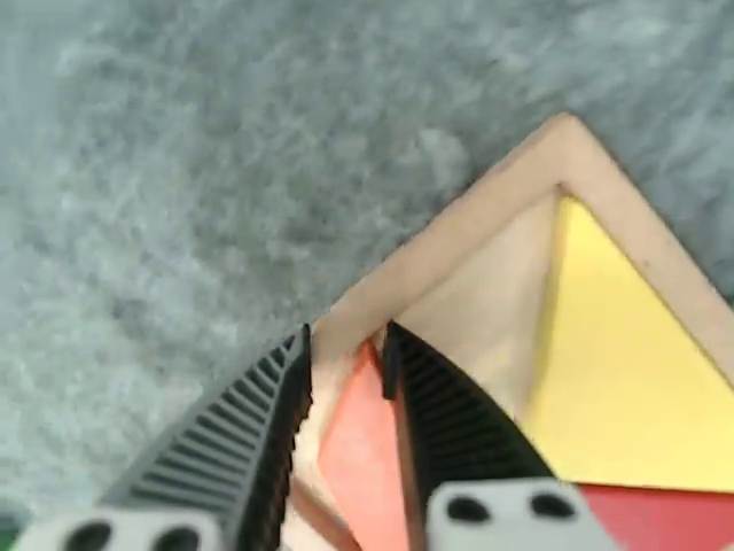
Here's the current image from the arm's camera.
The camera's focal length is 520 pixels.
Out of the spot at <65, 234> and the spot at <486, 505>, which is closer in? spot at <486, 505>
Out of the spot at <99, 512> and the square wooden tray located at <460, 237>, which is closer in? spot at <99, 512>
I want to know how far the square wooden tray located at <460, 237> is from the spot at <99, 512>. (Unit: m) 0.084
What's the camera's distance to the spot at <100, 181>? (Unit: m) 0.119
